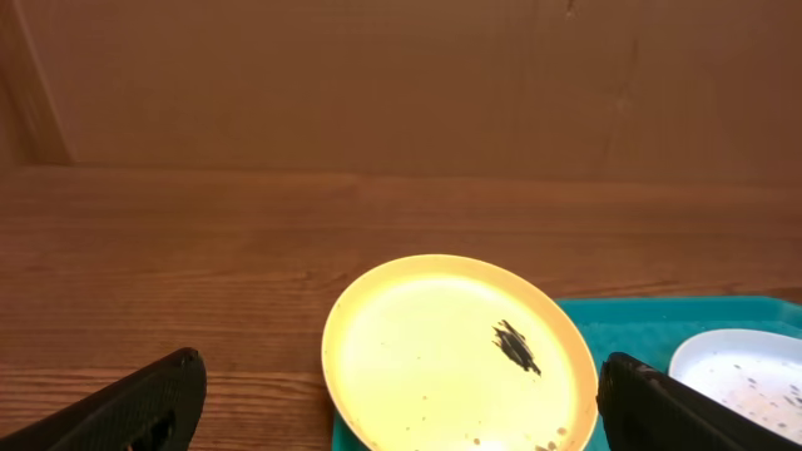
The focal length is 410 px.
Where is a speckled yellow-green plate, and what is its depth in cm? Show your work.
Position in the image: (460, 371)
Endpoints: (322, 352), (589, 352)
Size in the image = 589 - 322 = 267 px
Physical size ~ 18.3 cm
Distance = focal length * physical size / size in the image = 410 * 18.3 / 267 = 28.1 cm
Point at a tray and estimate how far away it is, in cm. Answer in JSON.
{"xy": [642, 327], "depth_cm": 34.4}
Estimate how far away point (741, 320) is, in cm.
35.6
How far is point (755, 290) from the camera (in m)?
0.393
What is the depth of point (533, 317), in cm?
31.8
